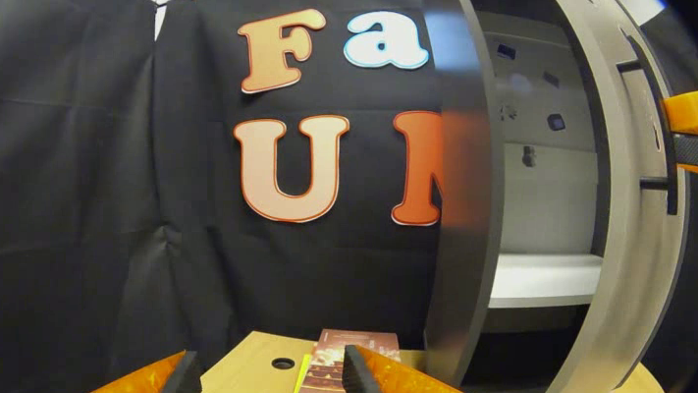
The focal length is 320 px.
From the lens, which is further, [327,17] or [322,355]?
[327,17]

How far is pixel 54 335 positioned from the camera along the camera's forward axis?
15.78 inches

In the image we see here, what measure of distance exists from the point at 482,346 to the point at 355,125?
24.68 inches

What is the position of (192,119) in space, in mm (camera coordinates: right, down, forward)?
(-443, -266, 811)

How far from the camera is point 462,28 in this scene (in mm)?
344

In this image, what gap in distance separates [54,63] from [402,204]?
93.9cm

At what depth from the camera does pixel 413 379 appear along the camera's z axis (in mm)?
108

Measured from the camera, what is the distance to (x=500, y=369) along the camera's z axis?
0.414 metres

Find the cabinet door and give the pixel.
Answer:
(623, 248)

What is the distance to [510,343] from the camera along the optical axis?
50.1 centimetres

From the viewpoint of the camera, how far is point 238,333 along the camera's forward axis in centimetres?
84.5

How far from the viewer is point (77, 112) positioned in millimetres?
514

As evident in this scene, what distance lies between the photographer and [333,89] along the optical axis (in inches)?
30.70

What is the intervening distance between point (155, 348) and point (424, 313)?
765 millimetres

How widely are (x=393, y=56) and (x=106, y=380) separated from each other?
4.145 ft

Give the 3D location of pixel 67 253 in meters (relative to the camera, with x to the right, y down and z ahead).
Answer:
(-0.617, 0.144, 0.479)

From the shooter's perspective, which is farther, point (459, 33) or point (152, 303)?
point (152, 303)
